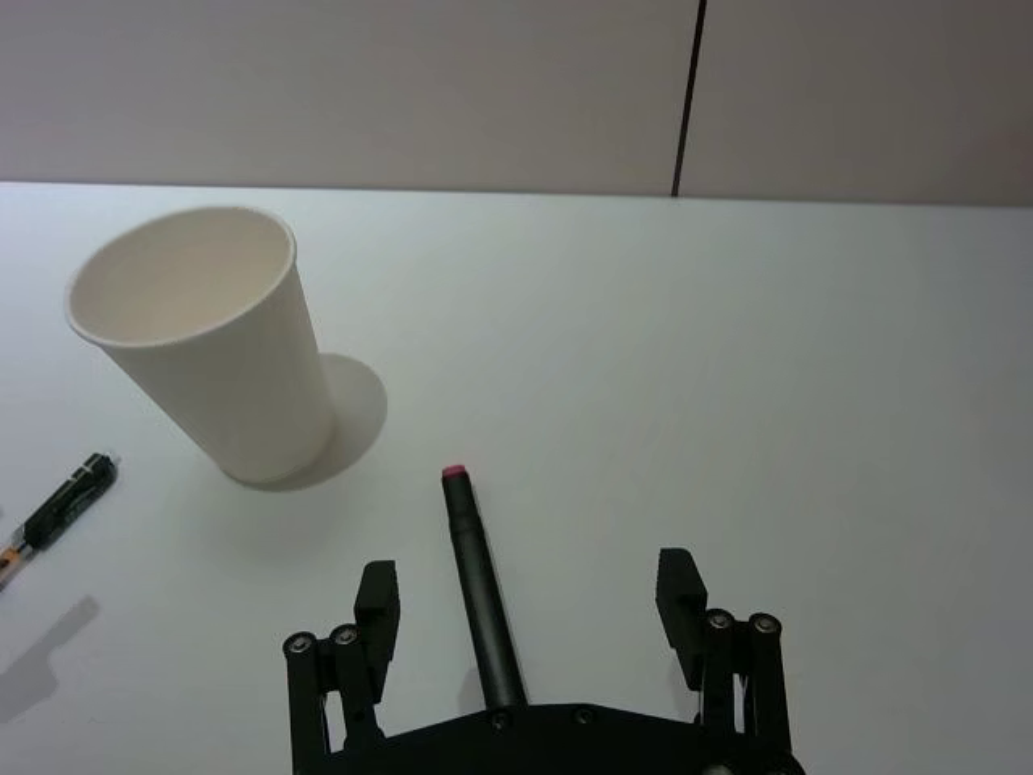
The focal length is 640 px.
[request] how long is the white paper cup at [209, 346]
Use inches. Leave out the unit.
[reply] 4.9
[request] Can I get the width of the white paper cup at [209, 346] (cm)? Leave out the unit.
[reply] 8.3
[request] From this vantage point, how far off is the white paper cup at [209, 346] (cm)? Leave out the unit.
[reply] 22.8
